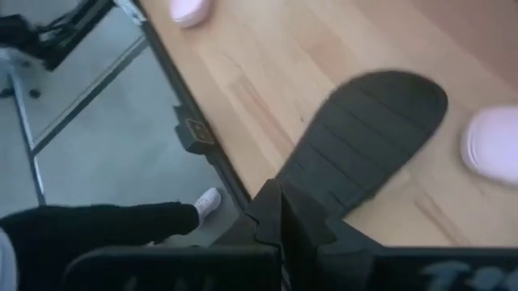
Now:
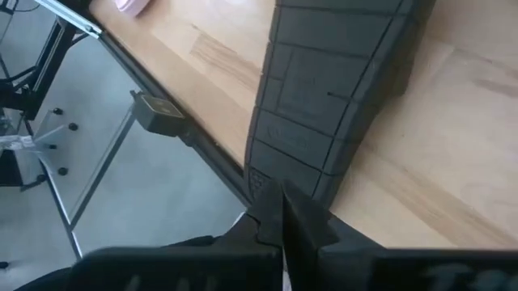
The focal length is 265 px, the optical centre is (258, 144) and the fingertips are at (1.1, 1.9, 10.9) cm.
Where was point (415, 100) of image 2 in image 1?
[376, 204]
